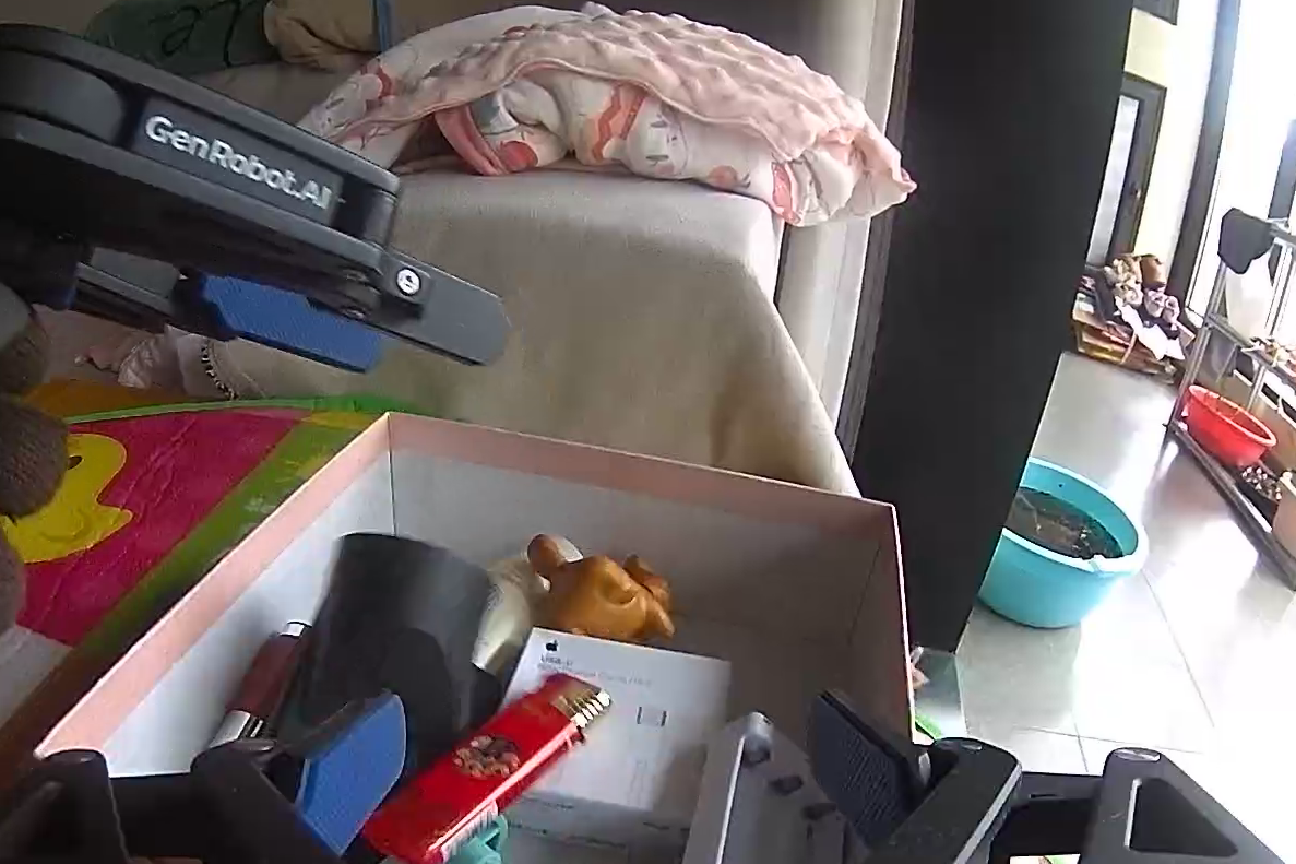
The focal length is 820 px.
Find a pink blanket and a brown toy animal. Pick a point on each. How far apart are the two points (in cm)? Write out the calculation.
Pink blanket: pixel (522, 90), depth: about 40.5 cm
Brown toy animal: pixel (594, 598), depth: about 26.9 cm
Gap across the image: about 26.2 cm
Depth gap = 40.5 - 26.9 = 13.6 cm
Distance = sqrt(gap across the image^2 + depth gap^2) = sqrt(26.2^2 + 13.6^2) = 29.5 cm
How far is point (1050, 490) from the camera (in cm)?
136.3
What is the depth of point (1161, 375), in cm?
256.7
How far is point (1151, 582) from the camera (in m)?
1.38
